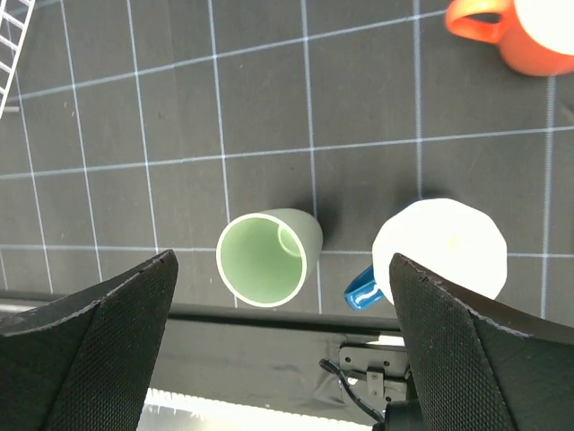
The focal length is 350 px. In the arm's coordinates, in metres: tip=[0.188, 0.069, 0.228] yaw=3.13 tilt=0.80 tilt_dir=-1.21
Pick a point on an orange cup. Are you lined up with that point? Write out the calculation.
Orange cup: at (529, 36)
Going straight down, the gripper lands at: (362, 203)
Gap right in the picture: about 0.110 m
Gap up in the picture: about 0.115 m
Picture right, in the arm's axes = (cos(yaw), sin(yaw)) = (cos(3.13), sin(3.13)) = (-1.000, 0.012)
Picture up, in the arm's axes = (-sin(yaw), cos(yaw)) = (-0.012, -1.000)
Move = gap right * picture right + gap up * picture up = 0.110 * (-1.000, 0.012) + 0.115 * (-0.012, -1.000) = (-0.111, -0.114) m
Target = tip + move = (0.188, 0.069) + (-0.111, -0.114) = (0.077, -0.045) m
Length of the move = sqrt((-0.111)^2 + (-0.114)^2) = 0.159 m
Lined up (within 0.02 m)? 0.159 >= 0.02, so no
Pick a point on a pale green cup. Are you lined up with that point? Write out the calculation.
Pale green cup: at (267, 256)
Going straight down, the gripper lands at: (362, 203)
Gap right in the picture: about -0.086 m
Gap up in the picture: about -0.053 m
Picture right, in the arm's axes = (cos(yaw), sin(yaw)) = (cos(3.13), sin(3.13)) = (-1.000, 0.012)
Picture up, in the arm's axes = (-sin(yaw), cos(yaw)) = (-0.012, -1.000)
Move = gap right * picture right + gap up * picture up = -0.086 * (-1.000, 0.012) + (-0.053) * (-0.012, -1.000) = (0.087, 0.052) m
Target = tip + move = (0.188, 0.069) + (0.087, 0.052) = (0.275, 0.121) m
Length of the move = sqrt(0.087^2 + 0.052^2) = 0.101 m
Lined up (within 0.02 m)? 0.101 >= 0.02, so no
